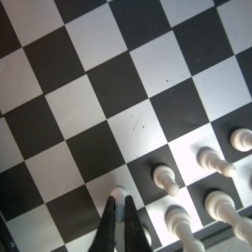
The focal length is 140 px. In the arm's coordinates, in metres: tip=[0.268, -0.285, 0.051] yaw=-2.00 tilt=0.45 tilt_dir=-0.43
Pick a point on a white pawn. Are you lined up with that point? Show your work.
White pawn: pixel (118, 192)
Going straight down, the gripper lands at: (119, 196)
Error right in the picture ≈ -0.001 m
Error up in the picture ≈ 0.004 m
Picture right, in the arm's axes = (cos(yaw), sin(yaw)) = (cos(-2.00), sin(-2.00)) = (-0.416, -0.909)
Picture up, in the arm's axes = (-sin(yaw), cos(yaw)) = (0.909, -0.416)
Move = error right × picture right + error up × picture up = -0.001 × (-0.416, -0.909) + 0.004 × (0.909, -0.416) = (0.004, -0.001) m
Goal = tip + move = (0.268, -0.285) + (0.004, -0.001) = (0.272, -0.286) m
Distance to move = √(0.004² + (-0.001)²) = 0.004 m
Lined up (within 0.02 m)? 0.004 < 0.02, so yes
